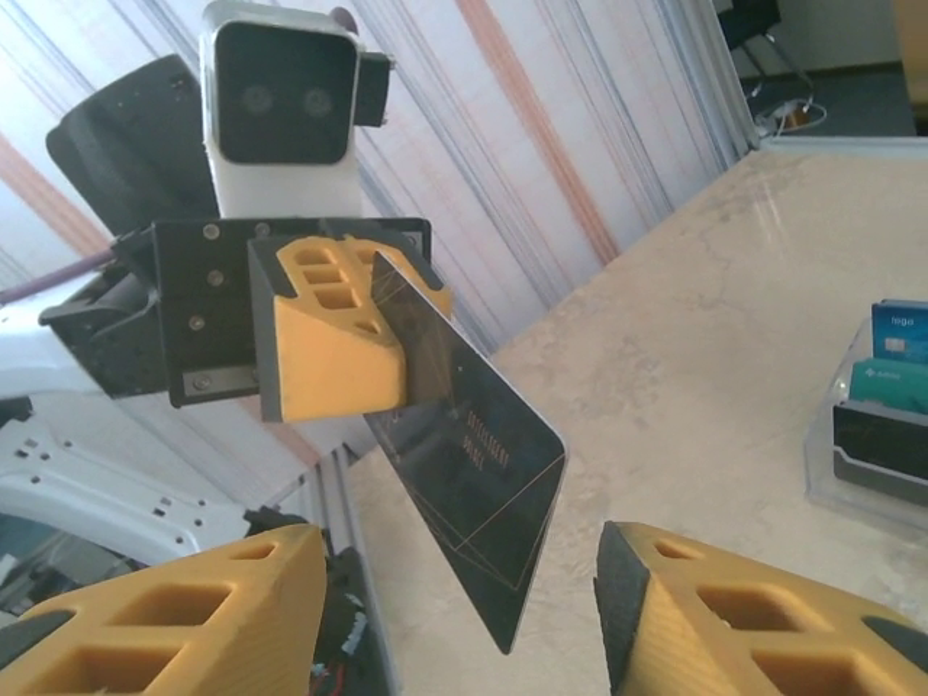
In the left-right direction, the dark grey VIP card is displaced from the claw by 0.3cm to the right.
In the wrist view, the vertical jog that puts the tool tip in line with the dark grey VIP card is 0.4cm up.
